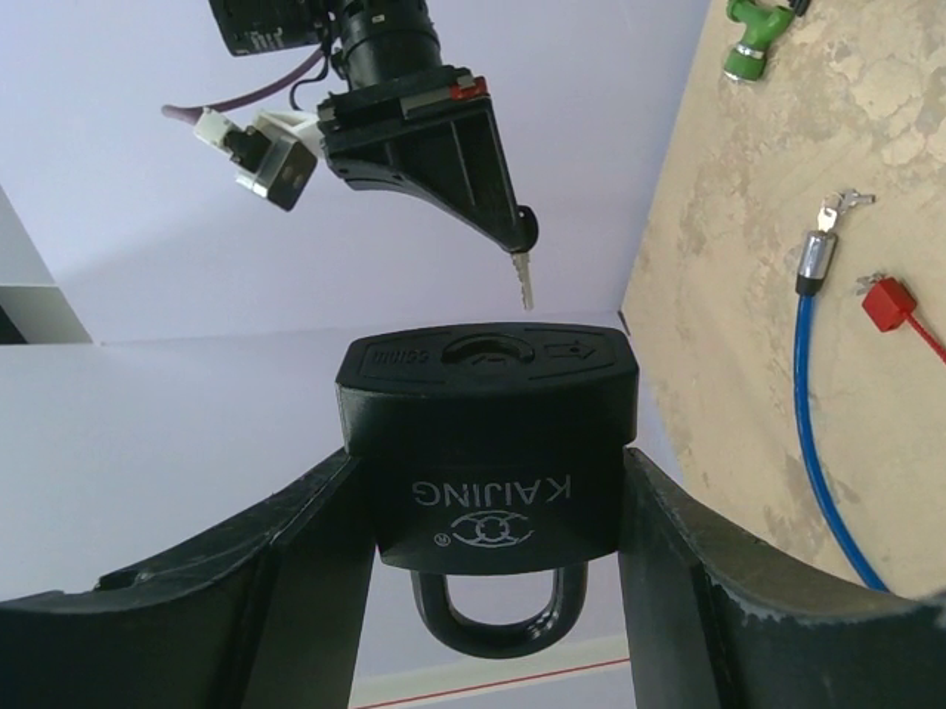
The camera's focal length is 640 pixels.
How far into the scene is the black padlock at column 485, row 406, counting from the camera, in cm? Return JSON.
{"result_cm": 11.2}

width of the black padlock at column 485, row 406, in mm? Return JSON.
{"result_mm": 49}

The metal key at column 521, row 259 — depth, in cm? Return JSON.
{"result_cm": 38.3}

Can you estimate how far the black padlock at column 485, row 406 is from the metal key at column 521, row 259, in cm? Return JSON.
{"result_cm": 28.0}

